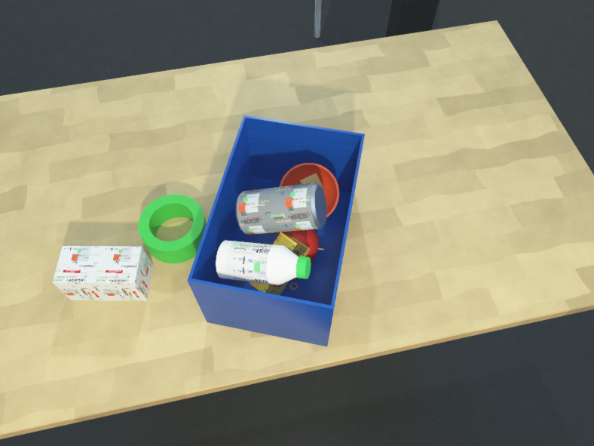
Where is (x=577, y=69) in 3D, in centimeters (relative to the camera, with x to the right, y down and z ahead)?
(128.9, -70.3, 231.4)

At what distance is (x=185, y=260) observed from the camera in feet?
2.88

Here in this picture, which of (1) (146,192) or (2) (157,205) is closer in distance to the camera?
(2) (157,205)

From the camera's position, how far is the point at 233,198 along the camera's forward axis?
0.84 metres

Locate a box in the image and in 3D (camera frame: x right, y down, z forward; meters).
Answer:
(104, 273), at (-0.300, 0.079, 0.786)

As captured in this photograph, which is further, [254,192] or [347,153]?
[347,153]

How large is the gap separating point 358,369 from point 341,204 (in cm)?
87.4

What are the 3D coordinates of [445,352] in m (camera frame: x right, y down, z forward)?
(0.491, 0.427, 1.663)

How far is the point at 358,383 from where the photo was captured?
161.4cm

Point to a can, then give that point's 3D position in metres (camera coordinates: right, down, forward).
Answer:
[281,209], at (-0.022, -0.019, 0.707)

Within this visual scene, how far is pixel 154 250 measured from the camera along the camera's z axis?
850mm

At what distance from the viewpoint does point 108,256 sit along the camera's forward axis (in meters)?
0.80

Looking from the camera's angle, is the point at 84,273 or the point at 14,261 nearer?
the point at 84,273

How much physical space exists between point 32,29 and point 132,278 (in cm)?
222.9

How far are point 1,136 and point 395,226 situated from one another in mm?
806

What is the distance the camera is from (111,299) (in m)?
0.84

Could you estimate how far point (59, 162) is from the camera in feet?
3.25

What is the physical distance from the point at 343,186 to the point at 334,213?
0.05 m

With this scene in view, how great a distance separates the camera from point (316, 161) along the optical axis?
0.89 meters

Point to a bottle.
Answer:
(260,262)
